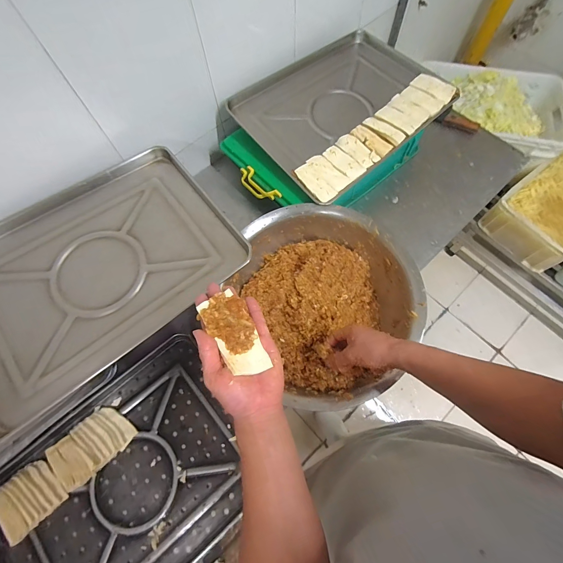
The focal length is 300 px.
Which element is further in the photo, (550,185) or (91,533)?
(550,185)

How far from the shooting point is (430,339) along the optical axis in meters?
1.512

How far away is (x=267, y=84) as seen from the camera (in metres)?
0.882

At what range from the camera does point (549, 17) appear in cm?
140.5

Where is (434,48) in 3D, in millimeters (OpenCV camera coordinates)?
(770, -1168, 1522)

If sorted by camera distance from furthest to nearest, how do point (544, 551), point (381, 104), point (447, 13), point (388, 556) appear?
point (447, 13), point (381, 104), point (388, 556), point (544, 551)

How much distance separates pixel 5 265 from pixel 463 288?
72.53 inches

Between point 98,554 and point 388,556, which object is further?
point 98,554

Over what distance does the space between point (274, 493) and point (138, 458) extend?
494 millimetres

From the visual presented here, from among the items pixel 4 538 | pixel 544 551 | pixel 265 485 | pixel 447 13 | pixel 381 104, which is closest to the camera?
pixel 544 551

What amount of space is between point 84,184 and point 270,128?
489 mm

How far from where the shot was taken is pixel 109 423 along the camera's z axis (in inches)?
27.88

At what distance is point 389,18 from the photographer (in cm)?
109.7

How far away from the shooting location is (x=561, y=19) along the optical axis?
1.377m

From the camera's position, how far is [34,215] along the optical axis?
2.266 feet

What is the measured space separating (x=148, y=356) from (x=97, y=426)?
18.2 centimetres

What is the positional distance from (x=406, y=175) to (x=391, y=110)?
19.8 centimetres

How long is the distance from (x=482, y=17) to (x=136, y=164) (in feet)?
6.138

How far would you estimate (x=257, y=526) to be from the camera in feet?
1.140

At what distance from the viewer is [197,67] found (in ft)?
2.523

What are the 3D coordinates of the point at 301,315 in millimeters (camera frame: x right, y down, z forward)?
(47, 80, 712)

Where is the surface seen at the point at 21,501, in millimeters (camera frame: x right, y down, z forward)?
(-555, 469, 647)
